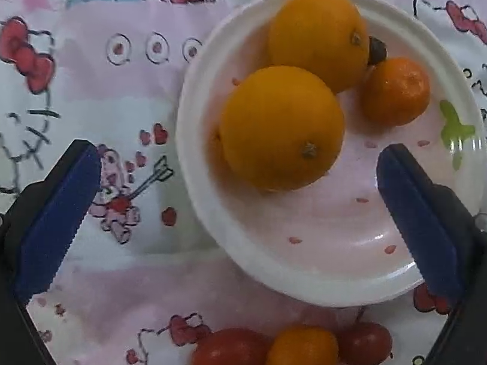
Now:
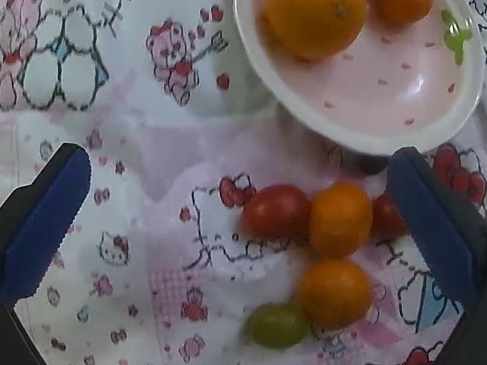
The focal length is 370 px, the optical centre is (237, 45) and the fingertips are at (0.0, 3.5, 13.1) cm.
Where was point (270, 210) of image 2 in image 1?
[223, 356]
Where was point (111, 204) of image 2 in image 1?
[54, 345]
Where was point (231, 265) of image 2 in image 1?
out of view
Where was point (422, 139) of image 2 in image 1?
[401, 277]
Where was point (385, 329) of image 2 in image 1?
out of view
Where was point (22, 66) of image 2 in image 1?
out of view
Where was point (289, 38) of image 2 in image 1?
[246, 175]
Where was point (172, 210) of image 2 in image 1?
[118, 353]
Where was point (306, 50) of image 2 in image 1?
[268, 186]
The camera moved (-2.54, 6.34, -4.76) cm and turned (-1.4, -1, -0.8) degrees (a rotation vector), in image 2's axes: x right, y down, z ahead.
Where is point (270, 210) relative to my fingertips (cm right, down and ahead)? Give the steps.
In image 1: (223, 356)
Lens distortion: too large to triangulate
Depth ≈ 18.5 cm
Right of the camera ≈ 1.8 cm
Down from the camera ≈ 8.8 cm
From the fingertips = (right, down, depth) - fingertips = (1.8, 8.8, 18.5) - (0.0, 3.5, 13.1) = (1.8, 5.3, 5.4) cm
If I closed now, would that point be between the fingertips? no
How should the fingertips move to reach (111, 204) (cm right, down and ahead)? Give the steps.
In image 1: (54, 345)
Lens distortion: too large to triangulate
Depth ≈ 17.8 cm
Right of the camera ≈ -6.8 cm
Down from the camera ≈ 8.5 cm
From the fingertips = (right, down, depth) - fingertips = (-6.8, 8.5, 17.8) - (0.0, 3.5, 13.1) = (-6.8, 5.0, 4.7) cm
If I closed now, would that point be between the fingertips? no
